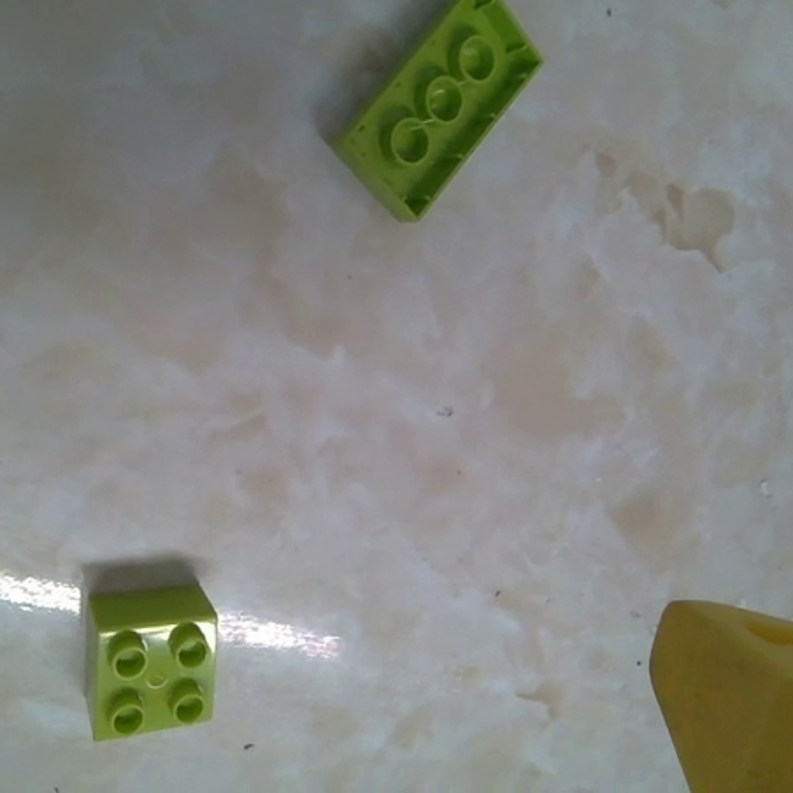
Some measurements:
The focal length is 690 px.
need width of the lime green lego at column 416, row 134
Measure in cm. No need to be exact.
3 cm
